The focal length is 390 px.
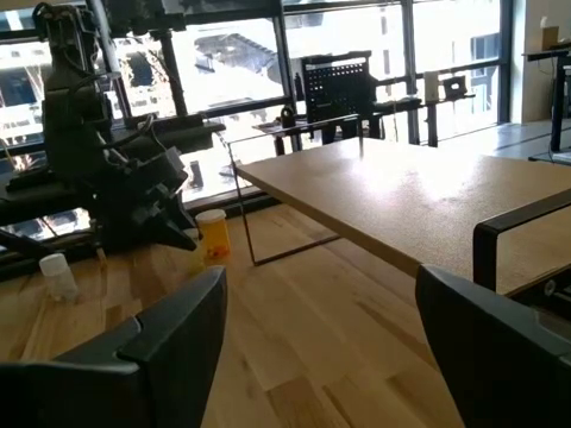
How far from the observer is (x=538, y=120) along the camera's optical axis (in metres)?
4.895

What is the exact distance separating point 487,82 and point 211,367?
5.473 m

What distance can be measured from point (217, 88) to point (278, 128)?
1.256 meters

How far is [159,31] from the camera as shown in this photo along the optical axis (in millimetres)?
1304

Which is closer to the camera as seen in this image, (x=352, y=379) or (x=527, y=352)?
(x=527, y=352)

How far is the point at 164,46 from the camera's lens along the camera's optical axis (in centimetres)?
147.0

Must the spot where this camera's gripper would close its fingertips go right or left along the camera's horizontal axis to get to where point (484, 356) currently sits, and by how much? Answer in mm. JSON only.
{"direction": "right", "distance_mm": 27}

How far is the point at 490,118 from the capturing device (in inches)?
190.49

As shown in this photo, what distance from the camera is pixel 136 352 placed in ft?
0.198

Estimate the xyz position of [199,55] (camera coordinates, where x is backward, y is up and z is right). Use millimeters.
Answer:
(-3609, 1483, -804)

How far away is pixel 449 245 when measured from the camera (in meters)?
0.215

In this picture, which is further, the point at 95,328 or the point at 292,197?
the point at 95,328

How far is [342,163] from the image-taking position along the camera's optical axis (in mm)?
438

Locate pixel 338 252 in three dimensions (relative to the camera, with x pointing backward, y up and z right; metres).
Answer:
(-0.556, -0.056, 0.077)

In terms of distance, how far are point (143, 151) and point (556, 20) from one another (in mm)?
3781

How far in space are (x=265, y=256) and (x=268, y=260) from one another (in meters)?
0.022

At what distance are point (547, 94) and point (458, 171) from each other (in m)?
5.654

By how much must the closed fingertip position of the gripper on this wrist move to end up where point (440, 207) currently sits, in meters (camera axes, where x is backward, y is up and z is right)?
(-0.163, 0.023, 0.098)

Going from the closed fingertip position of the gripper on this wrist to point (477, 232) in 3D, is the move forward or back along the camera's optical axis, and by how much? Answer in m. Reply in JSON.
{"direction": "forward", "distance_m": 0.049}

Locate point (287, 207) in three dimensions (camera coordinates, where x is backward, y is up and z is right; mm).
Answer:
(-784, 13, 4)

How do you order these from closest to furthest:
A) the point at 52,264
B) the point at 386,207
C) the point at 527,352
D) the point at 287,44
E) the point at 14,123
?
1. the point at 527,352
2. the point at 386,207
3. the point at 52,264
4. the point at 14,123
5. the point at 287,44

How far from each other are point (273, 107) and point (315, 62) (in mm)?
1585

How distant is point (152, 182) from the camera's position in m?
0.513

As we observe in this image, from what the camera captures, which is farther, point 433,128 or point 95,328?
point 433,128

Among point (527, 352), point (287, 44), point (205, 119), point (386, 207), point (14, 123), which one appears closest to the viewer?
point (527, 352)

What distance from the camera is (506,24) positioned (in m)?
4.518

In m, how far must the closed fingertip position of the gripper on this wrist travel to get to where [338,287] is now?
0.370
